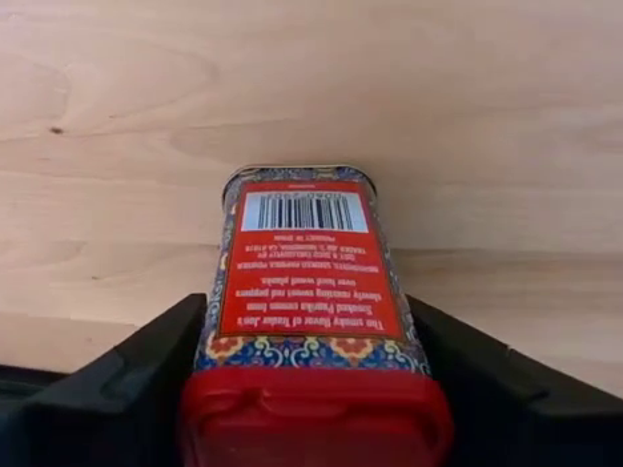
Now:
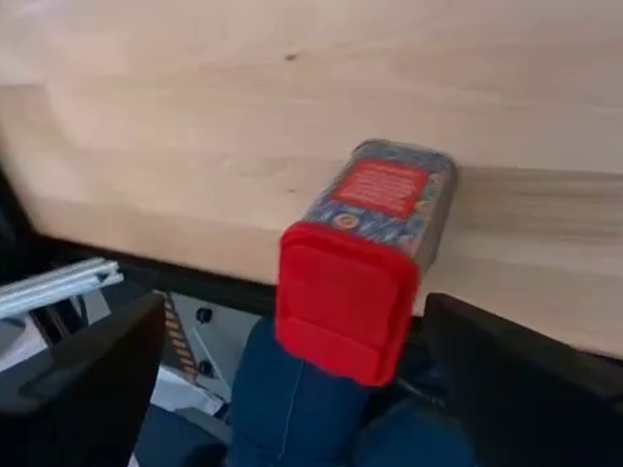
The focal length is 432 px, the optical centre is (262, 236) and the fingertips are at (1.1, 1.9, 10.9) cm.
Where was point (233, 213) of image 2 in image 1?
[35, 306]
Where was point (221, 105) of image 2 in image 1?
out of view
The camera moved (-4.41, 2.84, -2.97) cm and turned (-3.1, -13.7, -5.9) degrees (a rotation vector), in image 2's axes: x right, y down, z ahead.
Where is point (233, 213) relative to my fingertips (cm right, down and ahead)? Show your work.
In image 1: (35, 306)
Lens distortion: small
Corrected for the turn = (35, 306) rotated by (3.1, 13.7, 5.9) degrees = (151, 261)
Parallax in x = 151 - 233 = -82 px
Pixels from centre = 151 - 262 = -111 px
Depth = (focal length * move right - pixels from centre * move ahead) / parallax = (432 * (-4.41) - (-111) * (-2.97)) / (-82) = (-1905.12 - 329.67) / (-82) = -2234.79 / (-82) = 27.3 cm
Right of the camera = (x - centre x) * depth / focal length = (233 - 262) * 27.3 / 432 = -1.8 cm
Down from the camera = (y - centre y) * depth / focal length = (213 - 236) * 27.3 / 432 = -1.5 cm
Offset = (right, down, depth) - fingertips = (-1.8, -1.5, 27.3) - (1.1, 1.9, 10.9) = (-2.9, -3.4, 16.4) cm
Between the fingers? no
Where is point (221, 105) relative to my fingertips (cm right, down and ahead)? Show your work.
In image 1: out of view, so can't triangulate
Estimated depth ~ 23.1 cm
Right of the camera = (x - centre x) * depth / focal length = (221 - 262) * 23.1 / 432 = -2.2 cm
Down from the camera = (y - centre y) * depth / focal length = (105 - 236) * 23.1 / 432 = -7.0 cm
Offset = (right, down, depth) - fingertips = (-2.2, -7.0, 23.1) - (1.1, 1.9, 10.9) = (-3.3, -8.9, 12.2) cm
Between the fingers? no
